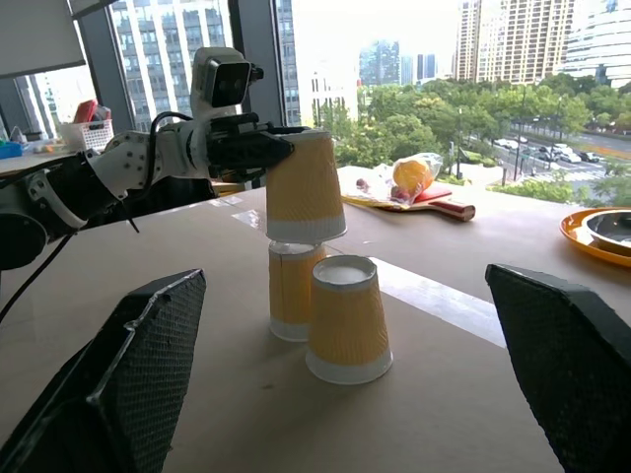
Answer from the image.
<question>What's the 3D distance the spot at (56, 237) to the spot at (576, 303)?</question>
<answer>About 0.44 meters.</answer>
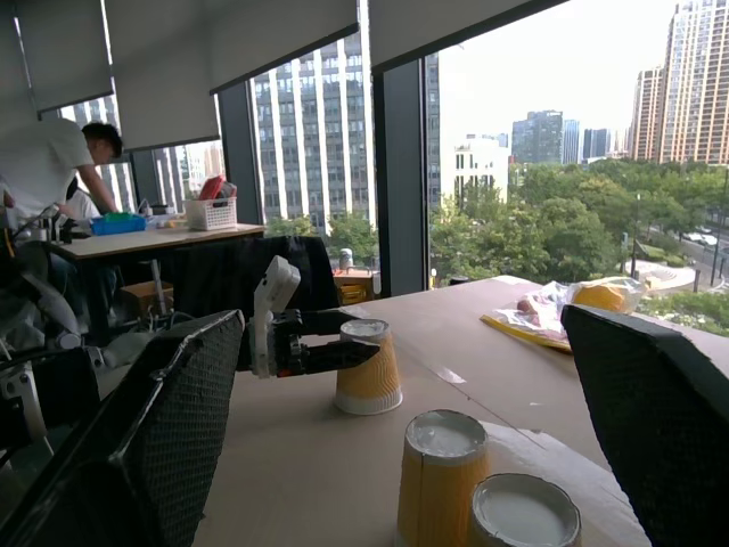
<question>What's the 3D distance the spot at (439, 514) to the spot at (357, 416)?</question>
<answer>About 0.20 meters.</answer>
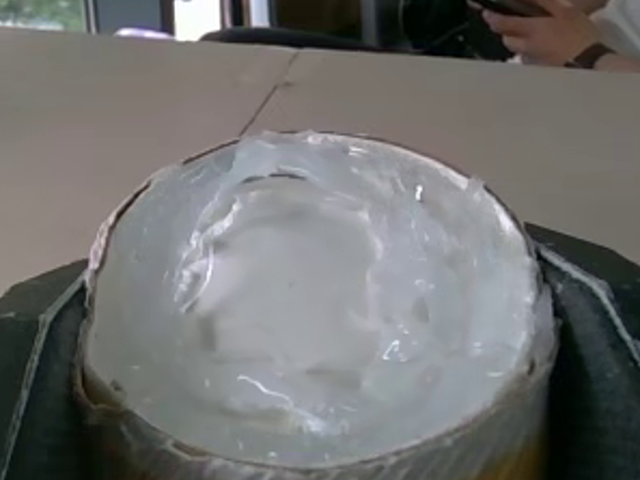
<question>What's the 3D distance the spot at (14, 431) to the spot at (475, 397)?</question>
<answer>About 0.04 meters.</answer>
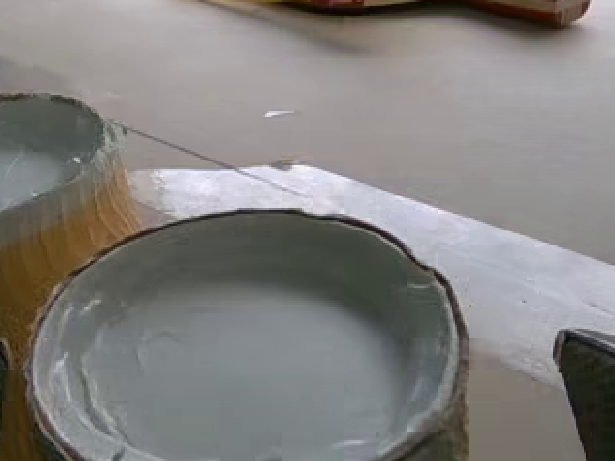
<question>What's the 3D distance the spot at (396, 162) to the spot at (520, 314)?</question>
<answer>About 0.10 meters.</answer>
